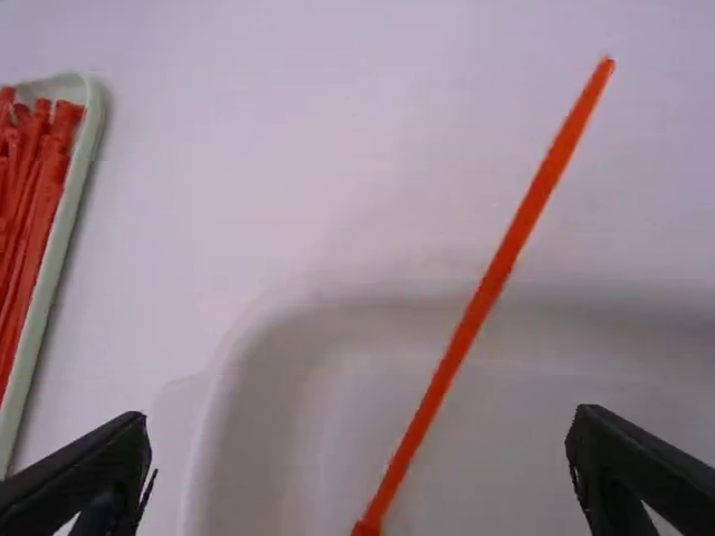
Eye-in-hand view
What's the depth of the point at 31,178 in this frame?
10.8 inches
What's the depth of the point at 530,262 in this frame?
6.3 inches
What's the depth of the point at 334,414 in this frame?
6.8 inches
What's the depth of the point at 513,470 in this frame?
5.7 inches
What's the depth of the point at 418,429 in this frame?
6.3 inches
